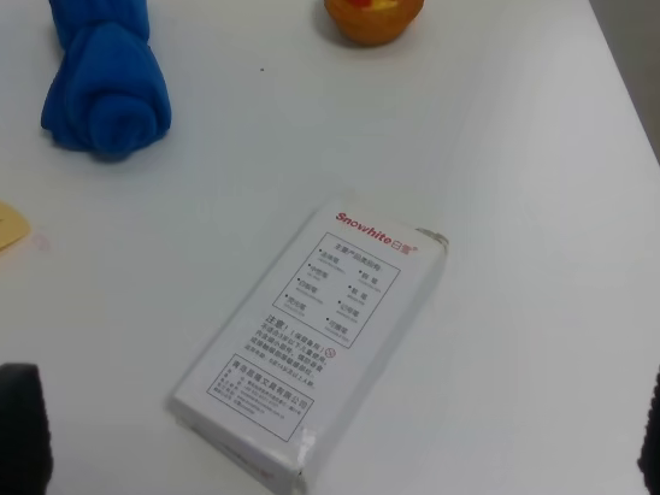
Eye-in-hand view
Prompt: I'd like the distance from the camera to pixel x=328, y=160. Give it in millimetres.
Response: Depth: 455 millimetres.

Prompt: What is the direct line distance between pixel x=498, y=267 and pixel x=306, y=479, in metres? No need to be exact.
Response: They're about 0.16 metres apart.

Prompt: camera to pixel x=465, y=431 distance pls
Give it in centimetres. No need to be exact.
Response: The depth is 34 centimetres.

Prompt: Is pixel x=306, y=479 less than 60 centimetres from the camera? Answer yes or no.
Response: Yes

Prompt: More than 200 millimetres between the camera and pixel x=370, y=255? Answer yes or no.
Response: Yes

